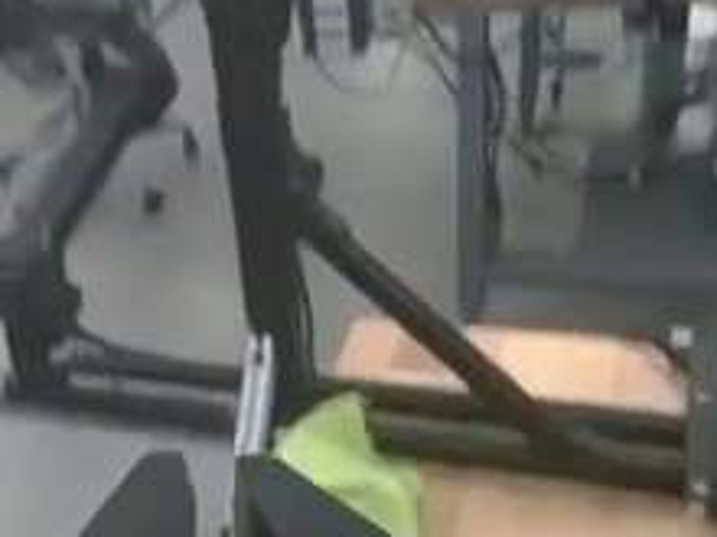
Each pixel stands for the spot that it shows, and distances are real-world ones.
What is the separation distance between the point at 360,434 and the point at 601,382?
21.8cm

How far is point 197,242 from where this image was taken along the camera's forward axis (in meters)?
2.953

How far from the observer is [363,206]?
2854mm

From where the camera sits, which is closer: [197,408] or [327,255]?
[327,255]

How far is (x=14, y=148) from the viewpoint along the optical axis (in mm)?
3603

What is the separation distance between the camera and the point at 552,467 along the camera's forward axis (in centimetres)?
84.5

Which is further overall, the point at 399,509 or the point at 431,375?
the point at 431,375

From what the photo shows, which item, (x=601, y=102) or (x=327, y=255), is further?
(x=601, y=102)

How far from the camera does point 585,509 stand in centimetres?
81.8

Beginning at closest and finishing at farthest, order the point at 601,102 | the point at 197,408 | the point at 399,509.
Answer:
the point at 399,509
the point at 197,408
the point at 601,102

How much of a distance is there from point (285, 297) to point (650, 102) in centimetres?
220.3

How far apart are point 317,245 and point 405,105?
260.6cm

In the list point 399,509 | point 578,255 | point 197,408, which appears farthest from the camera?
point 578,255

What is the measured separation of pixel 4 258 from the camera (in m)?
0.893

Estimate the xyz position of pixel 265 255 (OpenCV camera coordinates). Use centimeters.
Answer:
(-7.1, -1.0, 81.4)

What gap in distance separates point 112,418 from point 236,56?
1.244 ft

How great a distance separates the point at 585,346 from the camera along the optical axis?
980mm

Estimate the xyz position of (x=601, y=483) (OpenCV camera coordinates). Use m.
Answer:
(0.173, 0.160, 0.840)

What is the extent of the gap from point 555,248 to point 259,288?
1768 millimetres

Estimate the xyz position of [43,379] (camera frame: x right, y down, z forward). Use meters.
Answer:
(-0.291, 0.102, 0.962)

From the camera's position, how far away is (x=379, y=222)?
9.130 ft

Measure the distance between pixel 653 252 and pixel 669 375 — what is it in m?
1.590

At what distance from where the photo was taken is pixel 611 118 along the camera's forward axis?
9.462 feet
